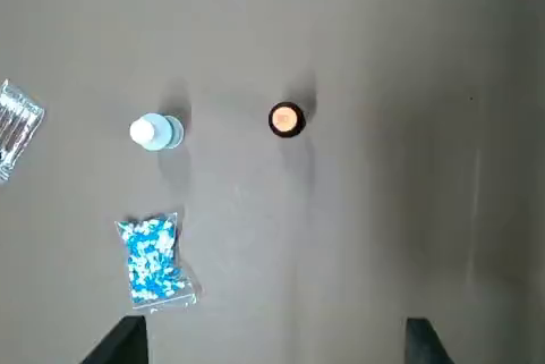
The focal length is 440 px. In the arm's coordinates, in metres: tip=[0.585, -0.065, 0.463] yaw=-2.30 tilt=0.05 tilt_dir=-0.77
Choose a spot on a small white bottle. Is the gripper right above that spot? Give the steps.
Small white bottle: pixel (155, 130)
Going straight down, the gripper lands at: (301, 192)
Gap right in the picture ≈ -0.175 m
Gap up in the picture ≈ 0.083 m
Picture right, in the arm's axes = (cos(yaw), sin(yaw)) = (cos(-2.30), sin(-2.30)) = (-0.666, -0.746)
Picture up, in the arm's axes = (-sin(yaw), cos(yaw)) = (0.746, -0.666)
Move = gap right × picture right + gap up × picture up = -0.175 × (-0.666, -0.746) + 0.083 × (0.746, -0.666) = (0.178, 0.075) m
Goal = tip + move = (0.585, -0.065) + (0.178, 0.075) = (0.763, 0.010) m
Distance to move = √(0.178² + 0.075²) = 0.193 m
Lined up (within 0.02 m)? 0.193 ≥ 0.02, so no
